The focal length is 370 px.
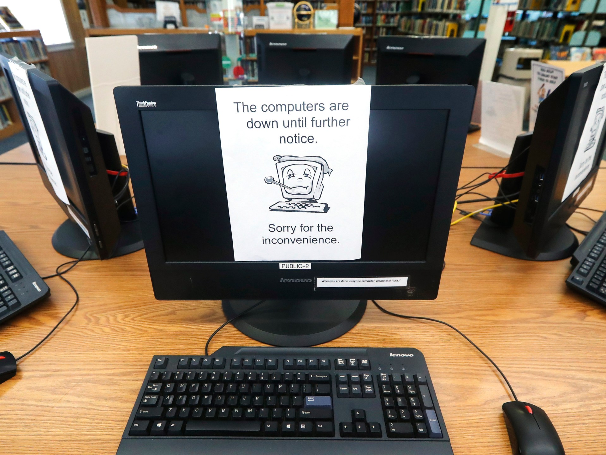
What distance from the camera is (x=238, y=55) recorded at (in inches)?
144

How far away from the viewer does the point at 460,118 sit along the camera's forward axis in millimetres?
556

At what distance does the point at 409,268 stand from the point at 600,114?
24.2 inches

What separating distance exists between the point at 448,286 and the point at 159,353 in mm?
616

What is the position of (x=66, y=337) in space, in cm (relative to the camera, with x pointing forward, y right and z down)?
(70, -45, 21)

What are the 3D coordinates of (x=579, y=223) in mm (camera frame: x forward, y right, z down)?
(1060, 794, -11)

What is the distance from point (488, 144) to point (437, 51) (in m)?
0.46

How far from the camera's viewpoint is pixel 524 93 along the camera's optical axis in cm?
132

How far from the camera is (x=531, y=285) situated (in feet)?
2.73

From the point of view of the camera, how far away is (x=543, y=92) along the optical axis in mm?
1252

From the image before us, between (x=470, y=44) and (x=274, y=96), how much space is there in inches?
52.0

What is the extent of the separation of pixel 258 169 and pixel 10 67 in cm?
66

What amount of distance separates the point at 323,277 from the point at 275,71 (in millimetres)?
1321

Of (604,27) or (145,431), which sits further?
(604,27)

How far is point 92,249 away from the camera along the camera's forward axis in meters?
0.93

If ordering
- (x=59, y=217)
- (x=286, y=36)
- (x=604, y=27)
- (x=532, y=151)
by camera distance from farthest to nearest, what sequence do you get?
(x=604, y=27), (x=286, y=36), (x=59, y=217), (x=532, y=151)

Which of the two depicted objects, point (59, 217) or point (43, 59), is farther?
point (43, 59)

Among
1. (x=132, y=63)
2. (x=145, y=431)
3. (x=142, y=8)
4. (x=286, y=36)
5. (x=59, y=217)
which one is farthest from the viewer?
(x=142, y=8)

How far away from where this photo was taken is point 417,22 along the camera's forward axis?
709 centimetres

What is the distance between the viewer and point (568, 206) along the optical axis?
906mm

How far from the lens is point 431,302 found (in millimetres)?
782

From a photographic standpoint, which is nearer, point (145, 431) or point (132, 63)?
point (145, 431)

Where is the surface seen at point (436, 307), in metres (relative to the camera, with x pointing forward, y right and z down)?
(0.77, 0.28, 0.17)
